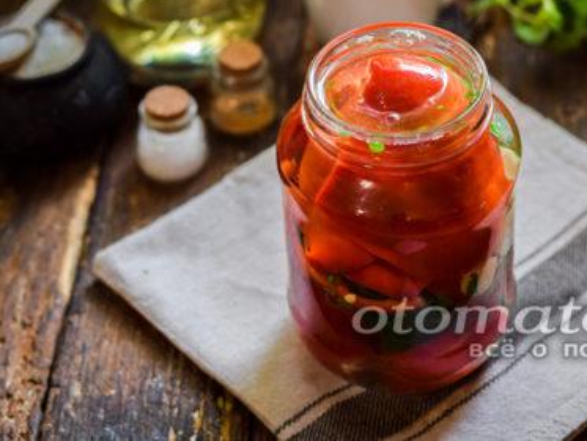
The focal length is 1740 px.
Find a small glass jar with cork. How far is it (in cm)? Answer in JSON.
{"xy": [170, 136], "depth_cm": 81.1}
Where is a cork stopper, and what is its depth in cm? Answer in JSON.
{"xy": [167, 103], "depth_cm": 80.1}
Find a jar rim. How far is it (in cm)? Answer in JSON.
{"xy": [406, 38], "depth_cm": 70.5}
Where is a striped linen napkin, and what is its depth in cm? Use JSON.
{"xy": [554, 266], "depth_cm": 77.3}
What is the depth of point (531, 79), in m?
0.871
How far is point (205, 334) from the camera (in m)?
0.748
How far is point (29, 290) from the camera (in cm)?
78.1
